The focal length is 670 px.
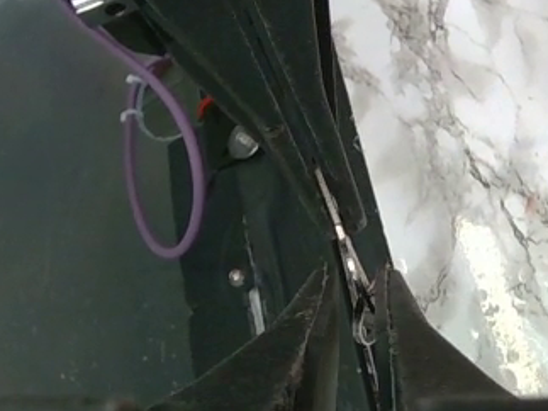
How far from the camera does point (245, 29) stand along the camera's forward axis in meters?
0.15

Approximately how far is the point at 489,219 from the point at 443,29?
0.450 feet

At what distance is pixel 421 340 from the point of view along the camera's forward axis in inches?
3.86

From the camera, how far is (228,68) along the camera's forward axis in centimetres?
15.2

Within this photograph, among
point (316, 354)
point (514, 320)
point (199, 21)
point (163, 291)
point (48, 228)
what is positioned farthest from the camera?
point (48, 228)

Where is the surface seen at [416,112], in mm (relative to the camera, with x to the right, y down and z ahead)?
(91, -60, 420)

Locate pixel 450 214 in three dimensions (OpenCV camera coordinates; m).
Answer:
(0.104, 0.006, 0.385)

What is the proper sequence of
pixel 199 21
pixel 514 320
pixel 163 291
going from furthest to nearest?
pixel 163 291
pixel 514 320
pixel 199 21

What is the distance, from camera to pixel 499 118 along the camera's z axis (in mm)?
383

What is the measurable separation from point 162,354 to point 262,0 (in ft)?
1.25

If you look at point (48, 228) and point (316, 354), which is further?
point (48, 228)

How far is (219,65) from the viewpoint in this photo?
151mm

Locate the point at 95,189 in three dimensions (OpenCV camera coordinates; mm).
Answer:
(-148, -14, 592)

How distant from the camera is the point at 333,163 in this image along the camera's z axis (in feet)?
0.55

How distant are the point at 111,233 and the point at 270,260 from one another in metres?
0.17

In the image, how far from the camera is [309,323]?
11.0cm

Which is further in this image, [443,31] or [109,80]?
[109,80]

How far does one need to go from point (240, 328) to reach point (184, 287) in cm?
6.3

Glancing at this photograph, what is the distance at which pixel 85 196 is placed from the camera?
1.962 feet

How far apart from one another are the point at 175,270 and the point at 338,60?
0.634 ft

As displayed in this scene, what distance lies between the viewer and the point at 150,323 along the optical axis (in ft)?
1.66

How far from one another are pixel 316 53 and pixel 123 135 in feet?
1.50
